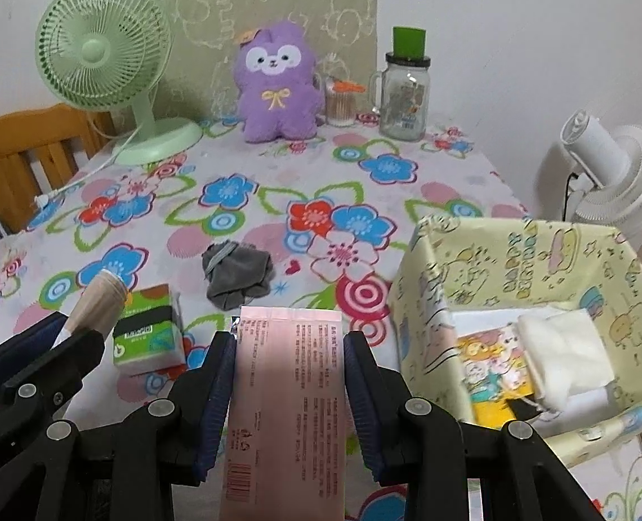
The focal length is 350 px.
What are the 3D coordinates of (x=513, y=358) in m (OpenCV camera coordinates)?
(0.135, 0.067, 0.208)

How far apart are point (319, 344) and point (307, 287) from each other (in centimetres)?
18.4

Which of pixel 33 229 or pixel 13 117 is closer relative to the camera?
pixel 33 229

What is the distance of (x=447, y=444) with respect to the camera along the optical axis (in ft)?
0.216

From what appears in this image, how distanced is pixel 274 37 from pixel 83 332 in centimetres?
56.7

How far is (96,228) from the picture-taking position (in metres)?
0.372

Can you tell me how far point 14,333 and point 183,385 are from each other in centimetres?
32.3

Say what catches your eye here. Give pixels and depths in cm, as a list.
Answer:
- floral table [410,207]: 39.4 cm
- pink packet [286,432]: 10.1 cm

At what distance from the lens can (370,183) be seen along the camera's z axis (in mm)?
433

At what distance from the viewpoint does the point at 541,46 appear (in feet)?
1.699

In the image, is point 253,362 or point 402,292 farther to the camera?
point 402,292

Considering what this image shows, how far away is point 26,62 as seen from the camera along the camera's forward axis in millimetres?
469

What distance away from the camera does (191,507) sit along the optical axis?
6.50 inches

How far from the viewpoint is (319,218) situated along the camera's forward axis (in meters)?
0.376

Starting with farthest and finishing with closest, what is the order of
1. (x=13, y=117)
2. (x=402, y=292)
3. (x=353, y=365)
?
(x=13, y=117) > (x=402, y=292) > (x=353, y=365)

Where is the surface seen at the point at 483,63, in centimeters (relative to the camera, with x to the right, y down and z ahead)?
(33.7, -39.1, 56.2)

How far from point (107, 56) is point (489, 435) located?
526 millimetres

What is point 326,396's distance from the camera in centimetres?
10.9
